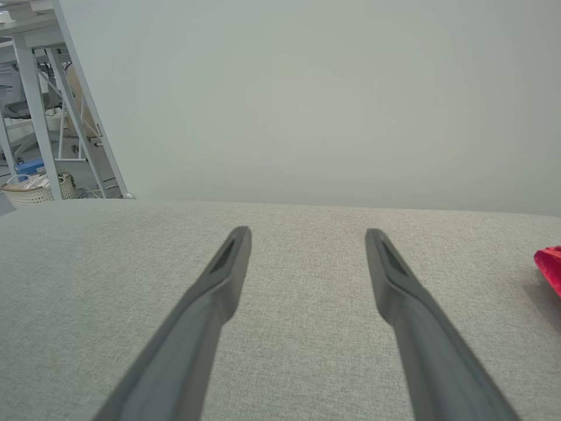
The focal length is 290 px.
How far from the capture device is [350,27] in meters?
0.51

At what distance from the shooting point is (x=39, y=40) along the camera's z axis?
97.5cm

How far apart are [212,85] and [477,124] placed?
55.6 cm

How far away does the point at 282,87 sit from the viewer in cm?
60.1

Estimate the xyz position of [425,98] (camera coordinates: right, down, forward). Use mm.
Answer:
(272, -211, 520)

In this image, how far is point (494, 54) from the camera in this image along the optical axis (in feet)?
1.48

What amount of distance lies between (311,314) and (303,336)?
0.02m

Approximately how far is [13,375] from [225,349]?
184mm

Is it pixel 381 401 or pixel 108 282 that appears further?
pixel 108 282

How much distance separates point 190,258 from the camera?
14.17 inches

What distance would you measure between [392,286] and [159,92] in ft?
2.54

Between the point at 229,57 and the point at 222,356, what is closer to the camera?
the point at 222,356

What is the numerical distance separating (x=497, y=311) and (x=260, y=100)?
564mm

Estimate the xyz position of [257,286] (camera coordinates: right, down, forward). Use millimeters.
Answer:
(-24, 80, 304)

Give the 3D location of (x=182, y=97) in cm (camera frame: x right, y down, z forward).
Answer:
(-23.6, -27.0, 69.5)

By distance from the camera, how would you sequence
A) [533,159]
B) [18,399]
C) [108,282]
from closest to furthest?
[18,399], [108,282], [533,159]

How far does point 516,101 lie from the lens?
472mm

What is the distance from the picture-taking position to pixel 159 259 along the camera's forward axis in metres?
0.36

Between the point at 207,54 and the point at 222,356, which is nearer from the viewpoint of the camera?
the point at 222,356

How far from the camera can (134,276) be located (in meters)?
0.34

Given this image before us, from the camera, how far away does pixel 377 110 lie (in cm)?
56.0

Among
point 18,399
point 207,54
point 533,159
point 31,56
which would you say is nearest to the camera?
point 18,399

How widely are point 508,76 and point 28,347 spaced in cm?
74.6
